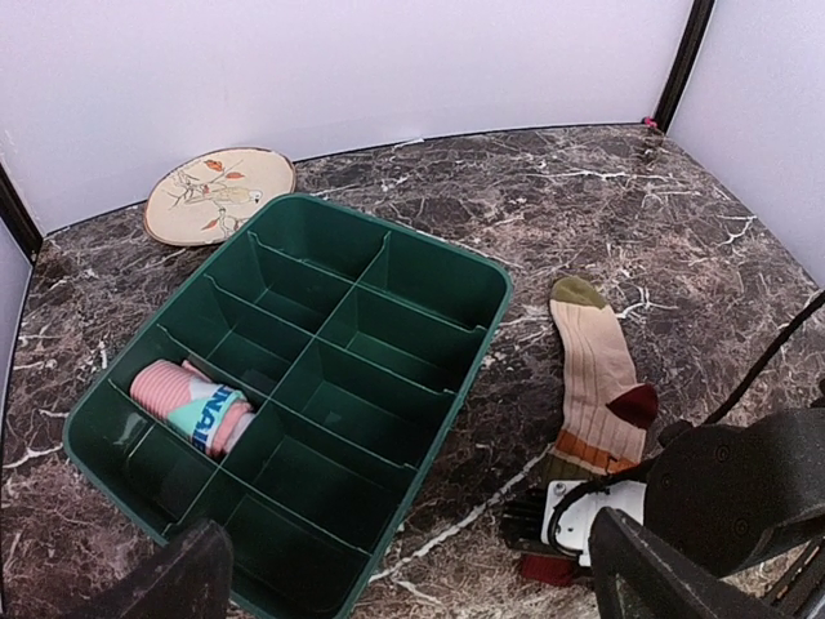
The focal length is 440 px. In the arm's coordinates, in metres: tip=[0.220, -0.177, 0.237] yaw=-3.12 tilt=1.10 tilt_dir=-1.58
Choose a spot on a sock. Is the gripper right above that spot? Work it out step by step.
Sock: pixel (609, 409)
Where the gripper would land: (389, 592)
Gap right in the picture ~ 0.197 m
Gap up in the picture ~ 0.144 m
Picture right, in the arm's axes = (cos(yaw), sin(yaw)) = (cos(-3.12), sin(-3.12)) = (-1.000, -0.022)
Picture up, in the arm's axes = (-sin(yaw), cos(yaw)) = (0.022, -1.000)
Move = gap right * picture right + gap up * picture up = 0.197 * (-1.000, -0.022) + 0.144 * (0.022, -1.000) = (-0.194, -0.148) m
Goal = tip + move = (0.220, -0.177) + (-0.194, -0.148) = (0.026, -0.325) m
Length of the move = sqrt((-0.194)**2 + (-0.148)**2) = 0.244 m
Lined up (within 0.02 m)? 0.244 >= 0.02, so no
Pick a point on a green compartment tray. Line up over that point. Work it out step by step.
Green compartment tray: pixel (351, 323)
Where the gripper would land: (389, 592)
Gap right in the picture ~ -0.036 m
Gap up in the picture ~ 0.219 m
Picture right, in the arm's axes = (cos(yaw), sin(yaw)) = (cos(-3.12), sin(-3.12)) = (-1.000, -0.022)
Picture up, in the arm's axes = (-sin(yaw), cos(yaw)) = (0.022, -1.000)
Move = gap right * picture right + gap up * picture up = -0.036 * (-1.000, -0.022) + 0.219 * (0.022, -1.000) = (0.041, -0.218) m
Goal = tip + move = (0.220, -0.177) + (0.041, -0.218) = (0.261, -0.395) m
Length of the move = sqrt(0.041**2 + (-0.218)**2) = 0.222 m
Lined up already (within 0.02 m)? 0.222 >= 0.02, so no
